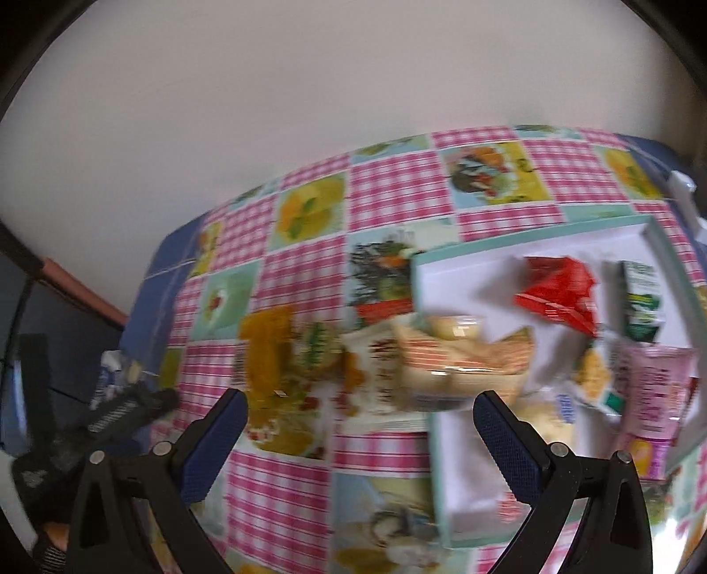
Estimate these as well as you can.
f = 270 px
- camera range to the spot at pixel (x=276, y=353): 9.4 in
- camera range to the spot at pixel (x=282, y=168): 16.3 in
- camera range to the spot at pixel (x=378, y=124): 13.2 in
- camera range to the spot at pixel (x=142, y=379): 14.1 in
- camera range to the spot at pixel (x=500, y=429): 3.1 in
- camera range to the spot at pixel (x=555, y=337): 7.0 in
